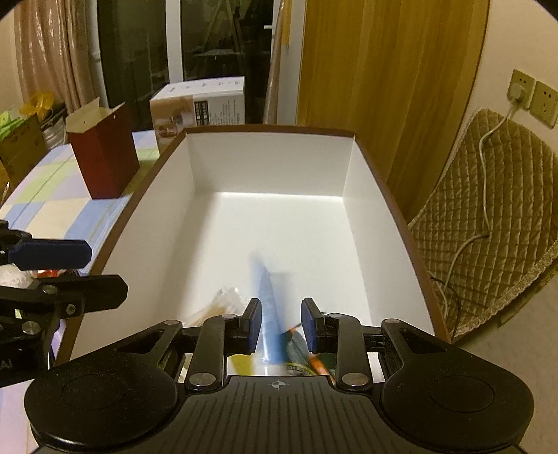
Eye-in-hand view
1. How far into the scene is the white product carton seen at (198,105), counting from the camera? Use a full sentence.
The camera is separated from the white product carton seen at (198,105) by 41.5 centimetres.
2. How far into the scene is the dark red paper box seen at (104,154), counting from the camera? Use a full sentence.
The camera is separated from the dark red paper box seen at (104,154) by 33.5 centimetres.
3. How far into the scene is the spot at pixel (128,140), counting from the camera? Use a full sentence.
The camera is separated from the spot at pixel (128,140) by 39.8 centimetres.
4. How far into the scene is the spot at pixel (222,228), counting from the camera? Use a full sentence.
The camera is separated from the spot at pixel (222,228) by 35.5 centimetres.
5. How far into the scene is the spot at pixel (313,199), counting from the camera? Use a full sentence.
The camera is separated from the spot at pixel (313,199) by 40.5 centimetres.
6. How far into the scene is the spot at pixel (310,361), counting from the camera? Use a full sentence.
The camera is separated from the spot at pixel (310,361) by 22.1 centimetres.
